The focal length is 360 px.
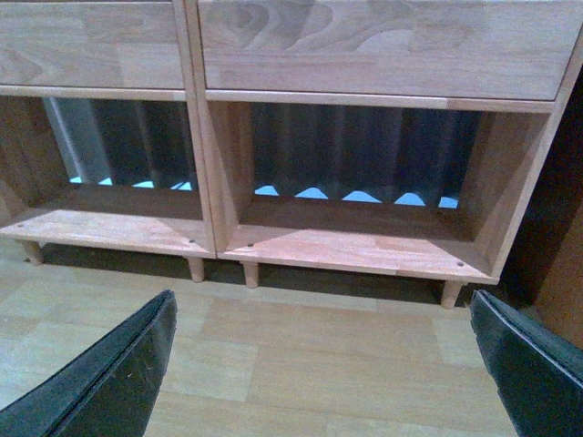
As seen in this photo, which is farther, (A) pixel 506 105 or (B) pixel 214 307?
(B) pixel 214 307

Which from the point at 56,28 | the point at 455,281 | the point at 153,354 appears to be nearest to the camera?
the point at 153,354

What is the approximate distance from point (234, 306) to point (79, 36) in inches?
22.74

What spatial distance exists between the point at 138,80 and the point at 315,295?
0.555 meters

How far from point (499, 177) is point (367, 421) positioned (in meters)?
0.522

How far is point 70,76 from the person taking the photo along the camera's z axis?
622 millimetres

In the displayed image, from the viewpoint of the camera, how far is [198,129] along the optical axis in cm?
66.1

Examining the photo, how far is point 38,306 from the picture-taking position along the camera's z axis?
0.807m

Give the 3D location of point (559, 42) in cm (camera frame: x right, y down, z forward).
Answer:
(36.6, -24.6, 49.0)

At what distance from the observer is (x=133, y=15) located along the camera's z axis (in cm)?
55.2

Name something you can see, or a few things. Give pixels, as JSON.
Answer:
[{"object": "dark brown panel", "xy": [565, 264]}]

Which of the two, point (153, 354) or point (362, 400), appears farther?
point (362, 400)

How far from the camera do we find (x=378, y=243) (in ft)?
2.787

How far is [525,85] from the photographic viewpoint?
0.528 m

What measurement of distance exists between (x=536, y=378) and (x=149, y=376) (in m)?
0.087

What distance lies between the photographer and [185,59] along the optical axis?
57.6 cm

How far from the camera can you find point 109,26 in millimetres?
568

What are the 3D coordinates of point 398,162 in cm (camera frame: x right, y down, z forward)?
(27.6, -15.6, 93.6)
